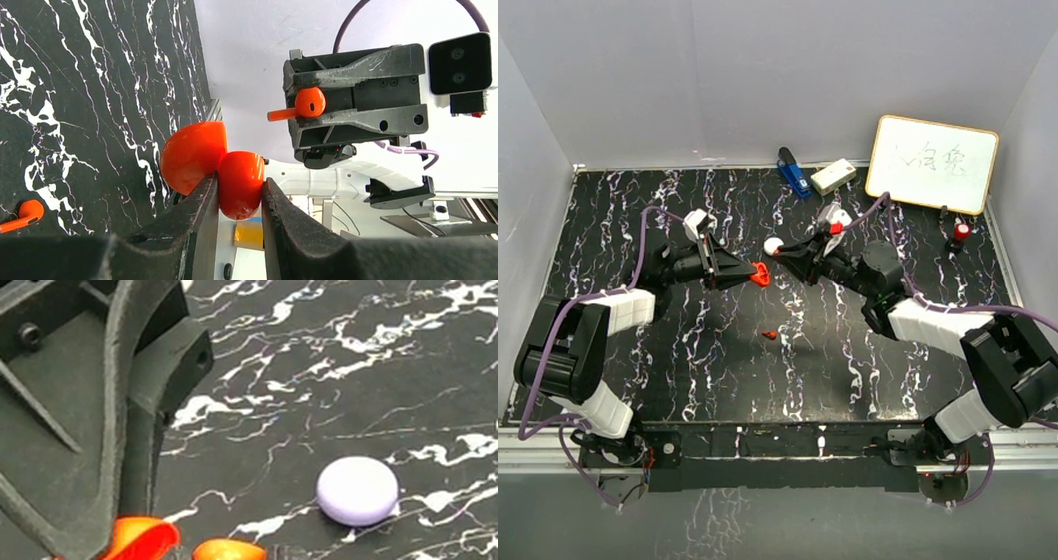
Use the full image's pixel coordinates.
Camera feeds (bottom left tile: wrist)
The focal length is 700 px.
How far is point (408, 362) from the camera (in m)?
0.535
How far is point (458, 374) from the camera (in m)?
0.519
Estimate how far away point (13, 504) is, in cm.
18.6
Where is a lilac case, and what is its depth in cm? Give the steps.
Position in the image: (359, 488)
Edges: (316, 492), (399, 492)
Span in pixels = 399 - 316 = 83 px
Actual span ≈ 5.0 cm
Depth = focal length × actual span / span in pixels = 700 × 5.0 / 83 = 42.2 cm
